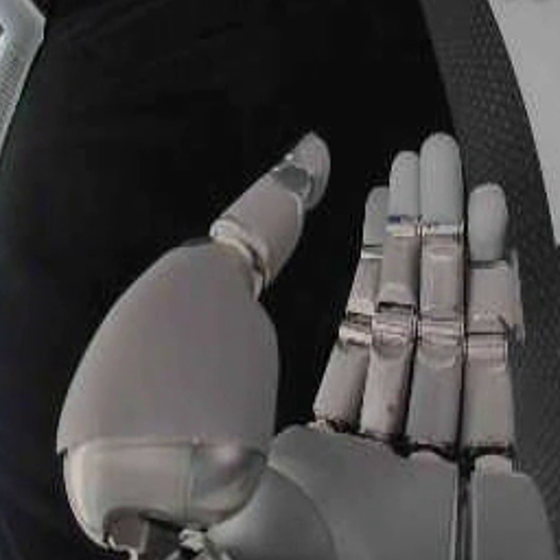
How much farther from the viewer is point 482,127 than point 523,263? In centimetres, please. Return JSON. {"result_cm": 4.0}
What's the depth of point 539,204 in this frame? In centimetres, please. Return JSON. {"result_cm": 16.2}
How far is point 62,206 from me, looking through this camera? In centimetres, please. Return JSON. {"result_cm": 87.2}
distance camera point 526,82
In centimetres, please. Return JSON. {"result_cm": 14.6}
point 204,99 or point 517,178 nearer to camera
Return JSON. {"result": "point 517,178"}
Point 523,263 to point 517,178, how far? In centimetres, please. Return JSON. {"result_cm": 5.5}
